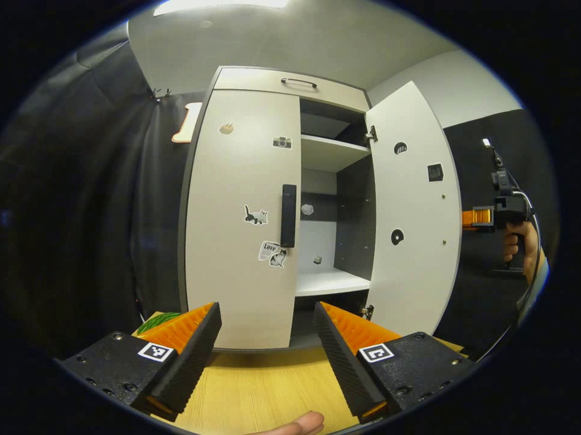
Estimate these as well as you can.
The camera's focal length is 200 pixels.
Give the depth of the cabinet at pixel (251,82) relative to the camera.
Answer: 433 mm
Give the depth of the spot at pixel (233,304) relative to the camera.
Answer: 380 mm
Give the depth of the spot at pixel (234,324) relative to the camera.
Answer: 379 mm
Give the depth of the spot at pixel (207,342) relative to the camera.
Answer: 94 mm
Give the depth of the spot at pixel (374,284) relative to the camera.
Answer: 480 mm
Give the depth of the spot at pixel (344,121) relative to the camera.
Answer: 600 mm
